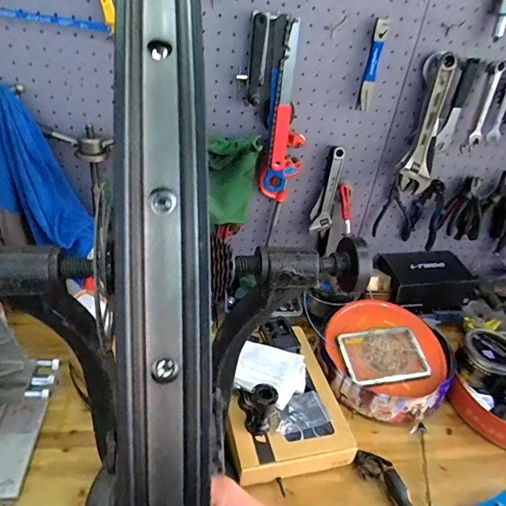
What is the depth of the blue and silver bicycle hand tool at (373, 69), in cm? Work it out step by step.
Opposite edges: (384, 17), (360, 109)
Real size parallel to the image plane ~ 19.1 cm
Size in the image = sqrt((384 - 360)**2 + (109 - 17)**2) = 95 px
Focal length ~ 410 px
Depth = focal length * real size / size in the image = 410 * 19.1 / 95 = 82.4 cm
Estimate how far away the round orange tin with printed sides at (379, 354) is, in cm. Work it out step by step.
Opposite edges: (322, 360), (452, 360)
Real size parallel to the image plane ~ 29.4 cm
Size in the image = 452 - 322 = 130 px
Depth = focal length * real size / size in the image = 410 * 29.4 / 130 = 92.7 cm
